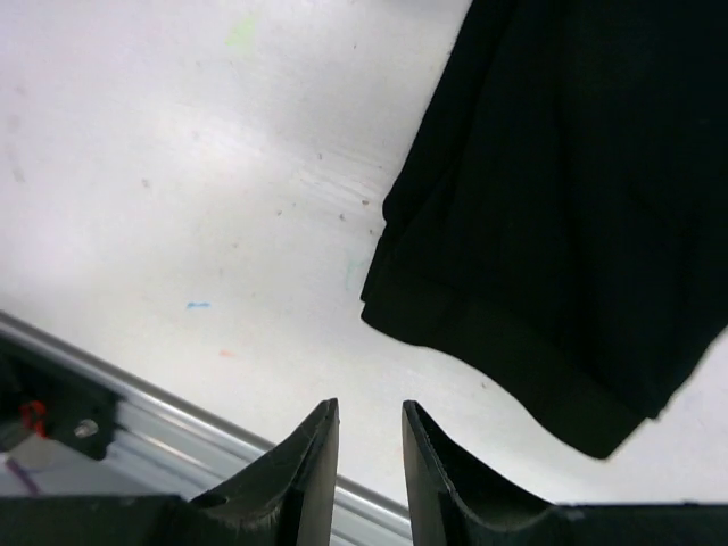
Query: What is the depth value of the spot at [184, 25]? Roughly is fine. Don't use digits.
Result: two hundred nineteen millimetres
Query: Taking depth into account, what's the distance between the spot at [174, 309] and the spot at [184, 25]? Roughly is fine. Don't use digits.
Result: one hundred eighty-one millimetres
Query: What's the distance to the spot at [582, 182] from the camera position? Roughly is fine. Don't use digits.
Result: two hundred six millimetres
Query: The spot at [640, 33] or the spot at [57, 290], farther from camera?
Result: the spot at [57, 290]
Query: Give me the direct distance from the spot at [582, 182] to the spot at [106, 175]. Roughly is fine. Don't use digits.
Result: two hundred seventy millimetres
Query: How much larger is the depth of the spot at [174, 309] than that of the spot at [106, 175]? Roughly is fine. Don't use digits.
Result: forty-one millimetres
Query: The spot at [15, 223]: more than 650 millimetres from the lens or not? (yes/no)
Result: no
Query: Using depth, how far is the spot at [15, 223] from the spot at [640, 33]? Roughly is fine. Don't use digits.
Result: three hundred eighty-eight millimetres
